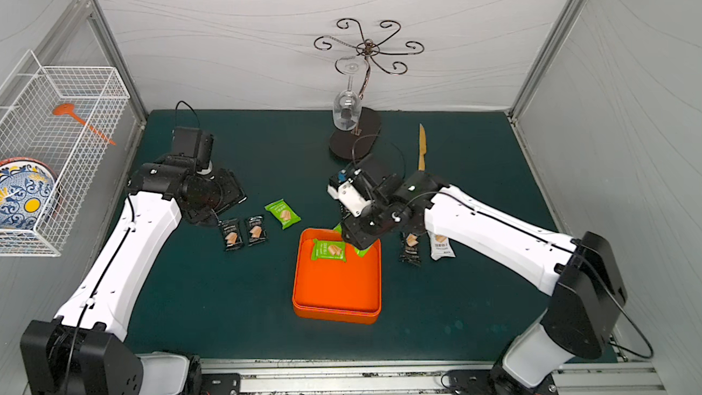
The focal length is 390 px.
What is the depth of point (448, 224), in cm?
54.4
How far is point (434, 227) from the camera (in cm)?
57.2
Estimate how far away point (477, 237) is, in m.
0.517
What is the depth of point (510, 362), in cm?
63.9
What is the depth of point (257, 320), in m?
0.852
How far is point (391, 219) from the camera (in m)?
0.608
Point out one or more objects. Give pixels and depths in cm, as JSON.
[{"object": "black scrolled glass stand", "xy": [354, 145], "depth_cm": 116.2}]
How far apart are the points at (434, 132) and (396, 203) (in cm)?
66.6
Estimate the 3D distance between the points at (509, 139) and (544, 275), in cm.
81.1
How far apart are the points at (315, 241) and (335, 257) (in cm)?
6.1
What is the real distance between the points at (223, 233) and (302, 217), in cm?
19.8
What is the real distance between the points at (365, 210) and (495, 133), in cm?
67.7
